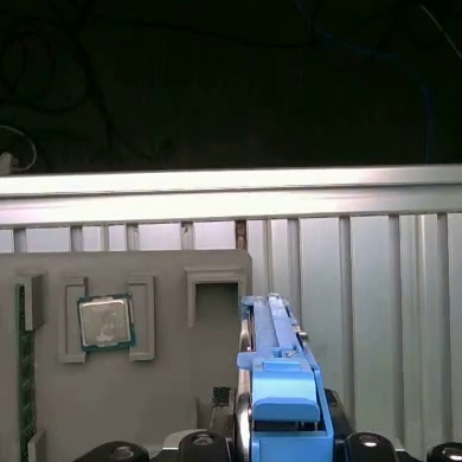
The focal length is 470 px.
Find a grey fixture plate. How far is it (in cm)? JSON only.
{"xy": [166, 399], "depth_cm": 33.8}
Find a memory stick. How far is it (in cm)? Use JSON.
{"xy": [24, 376], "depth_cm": 31.0}
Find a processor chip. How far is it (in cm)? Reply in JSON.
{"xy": [107, 320], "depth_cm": 32.1}
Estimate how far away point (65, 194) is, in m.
0.338
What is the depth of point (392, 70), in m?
1.233
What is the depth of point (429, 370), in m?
0.370
